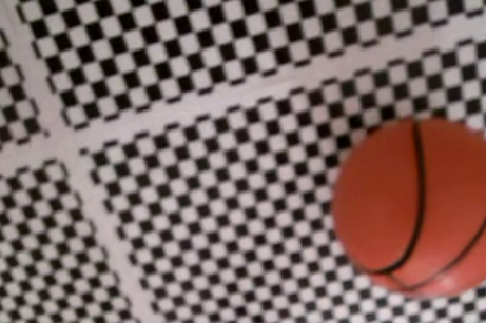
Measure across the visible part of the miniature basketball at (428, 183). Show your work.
Real size ≈ 5.3 cm
Opposite edges: (428, 119), (428, 296)
Size in pixels = 296 - 119 = 177 px
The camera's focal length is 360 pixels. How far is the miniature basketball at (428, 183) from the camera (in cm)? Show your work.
Depth = focal length × real size / size in pixels = 360 × 5.3 / 177 = 10.8 cm
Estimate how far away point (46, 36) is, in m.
0.131
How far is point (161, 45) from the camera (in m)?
0.133
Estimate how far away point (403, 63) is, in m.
0.136
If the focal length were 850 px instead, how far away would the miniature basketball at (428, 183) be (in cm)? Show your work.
Depth = focal length × real size / size in pixels = 850 × 5.3 / 177 = 25.5 cm
